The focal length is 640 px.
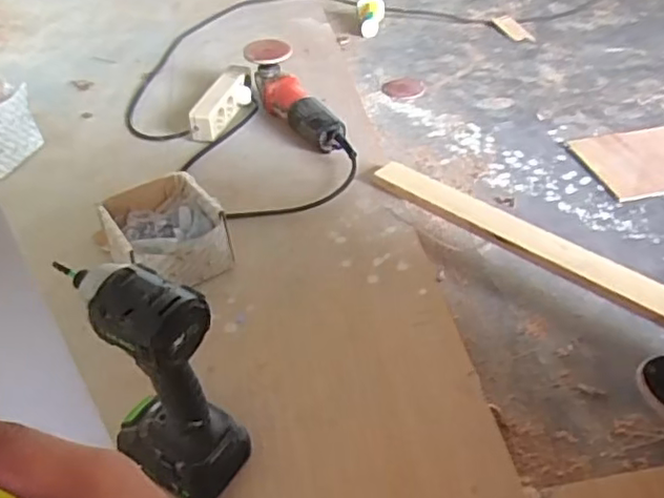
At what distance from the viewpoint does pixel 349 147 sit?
1028mm

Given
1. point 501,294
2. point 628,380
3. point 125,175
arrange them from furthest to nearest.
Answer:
point 125,175 > point 501,294 > point 628,380

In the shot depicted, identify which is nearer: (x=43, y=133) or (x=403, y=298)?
(x=403, y=298)

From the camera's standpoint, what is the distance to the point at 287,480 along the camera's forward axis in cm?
61.3

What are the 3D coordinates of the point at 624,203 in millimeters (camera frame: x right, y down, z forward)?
(474, -74, 1041)

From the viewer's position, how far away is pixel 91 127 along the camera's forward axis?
3.905ft

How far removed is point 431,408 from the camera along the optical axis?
0.68 metres

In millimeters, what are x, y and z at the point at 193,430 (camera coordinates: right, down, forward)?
(-122, 160, 568)

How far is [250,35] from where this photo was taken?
155.8 centimetres

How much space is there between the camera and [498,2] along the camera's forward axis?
173.6 cm

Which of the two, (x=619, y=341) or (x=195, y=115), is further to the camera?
(x=195, y=115)

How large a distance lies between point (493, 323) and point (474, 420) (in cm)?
21.7

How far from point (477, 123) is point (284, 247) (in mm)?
575

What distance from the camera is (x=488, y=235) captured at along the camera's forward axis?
87.8 cm

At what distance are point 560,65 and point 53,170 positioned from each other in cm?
108.3

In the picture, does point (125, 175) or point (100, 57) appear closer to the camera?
point (125, 175)

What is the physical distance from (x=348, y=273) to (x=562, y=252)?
0.28 m

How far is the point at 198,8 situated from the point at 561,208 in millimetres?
1170

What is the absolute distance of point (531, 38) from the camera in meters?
1.56

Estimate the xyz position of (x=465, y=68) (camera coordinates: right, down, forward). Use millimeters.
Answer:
(303, -407, 1451)

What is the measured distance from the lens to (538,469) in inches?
27.10

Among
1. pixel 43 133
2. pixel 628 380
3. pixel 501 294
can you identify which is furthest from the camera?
pixel 43 133

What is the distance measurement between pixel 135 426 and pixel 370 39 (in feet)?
4.03
